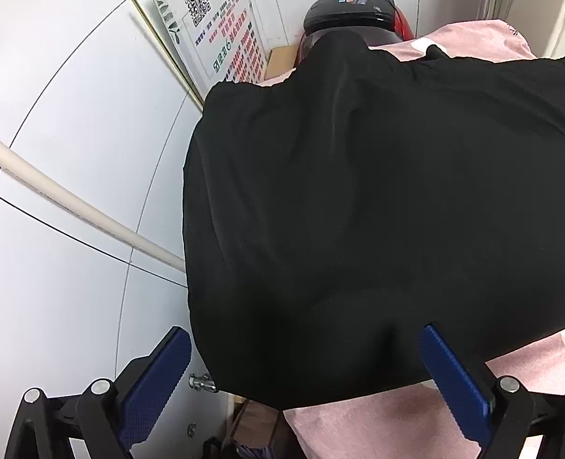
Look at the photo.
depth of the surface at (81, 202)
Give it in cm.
35.4 centimetres
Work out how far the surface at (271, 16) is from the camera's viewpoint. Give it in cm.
96.8 centimetres
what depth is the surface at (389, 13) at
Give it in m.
0.658 metres
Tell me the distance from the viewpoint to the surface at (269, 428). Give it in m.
0.664 metres
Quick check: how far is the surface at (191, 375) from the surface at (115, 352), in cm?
28.3 centimetres
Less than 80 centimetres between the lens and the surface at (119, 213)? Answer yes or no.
yes
